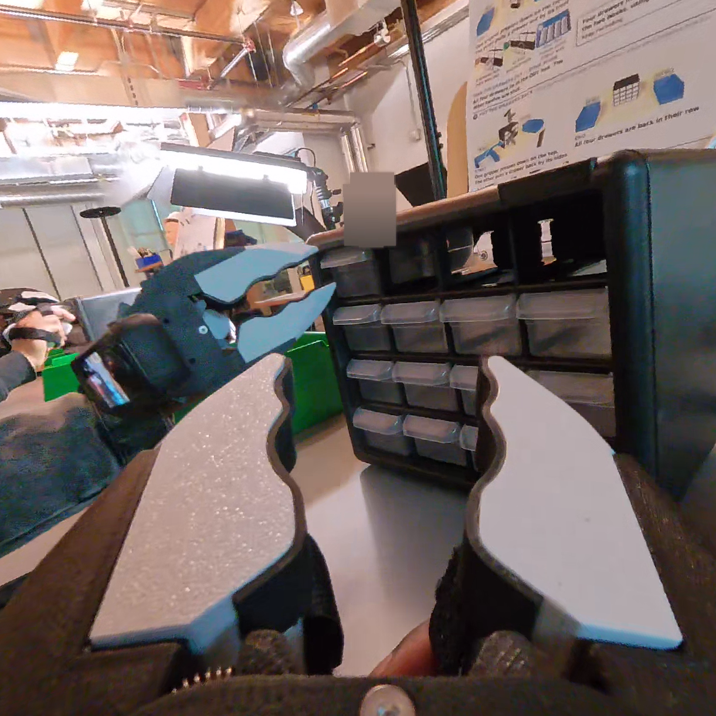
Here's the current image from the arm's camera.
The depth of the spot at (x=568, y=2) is 50.2 cm.
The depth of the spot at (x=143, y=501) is 8.1 cm.
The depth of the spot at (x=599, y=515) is 7.5 cm.
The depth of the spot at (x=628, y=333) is 22.6 cm.
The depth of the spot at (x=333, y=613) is 25.9 cm.
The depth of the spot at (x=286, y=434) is 10.2 cm.
